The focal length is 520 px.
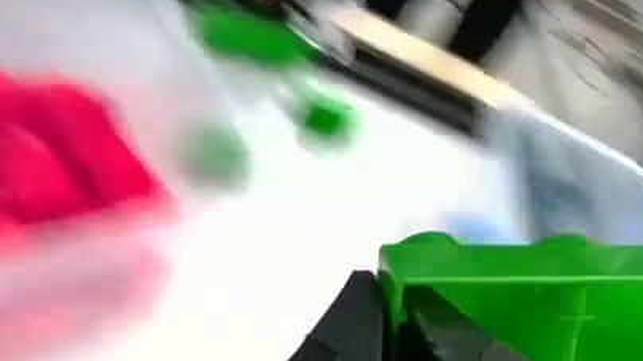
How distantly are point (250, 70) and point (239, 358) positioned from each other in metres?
0.33

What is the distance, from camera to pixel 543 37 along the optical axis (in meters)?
3.38

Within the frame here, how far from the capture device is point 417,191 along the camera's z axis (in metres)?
0.56

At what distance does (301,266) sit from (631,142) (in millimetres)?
3037

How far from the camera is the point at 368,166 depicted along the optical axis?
548 millimetres

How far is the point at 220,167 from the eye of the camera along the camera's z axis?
46.4 cm

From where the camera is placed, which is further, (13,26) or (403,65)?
(403,65)

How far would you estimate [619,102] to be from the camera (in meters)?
3.20

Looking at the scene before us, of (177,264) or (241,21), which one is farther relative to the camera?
(241,21)

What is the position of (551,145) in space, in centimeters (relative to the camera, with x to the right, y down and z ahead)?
(20.1, -3.0, 45.2)

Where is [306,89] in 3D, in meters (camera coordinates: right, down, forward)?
(-0.017, -0.101, 0.593)

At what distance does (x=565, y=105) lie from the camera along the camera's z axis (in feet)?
9.38

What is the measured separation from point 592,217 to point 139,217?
411 mm

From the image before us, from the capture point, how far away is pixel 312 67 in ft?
2.06

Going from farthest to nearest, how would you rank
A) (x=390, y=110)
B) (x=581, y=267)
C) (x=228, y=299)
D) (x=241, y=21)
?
1. (x=390, y=110)
2. (x=241, y=21)
3. (x=228, y=299)
4. (x=581, y=267)

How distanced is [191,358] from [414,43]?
57.1cm

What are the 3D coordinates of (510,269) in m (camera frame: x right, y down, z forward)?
(0.036, 0.017, 0.097)

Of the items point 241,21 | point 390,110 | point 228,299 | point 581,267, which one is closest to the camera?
point 581,267

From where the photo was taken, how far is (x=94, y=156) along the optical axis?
12.49 inches

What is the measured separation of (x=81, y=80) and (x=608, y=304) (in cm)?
46.3

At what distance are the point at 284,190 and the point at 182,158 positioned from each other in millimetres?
94

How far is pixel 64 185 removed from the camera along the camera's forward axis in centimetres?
30.2

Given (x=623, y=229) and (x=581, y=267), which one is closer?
(x=581, y=267)
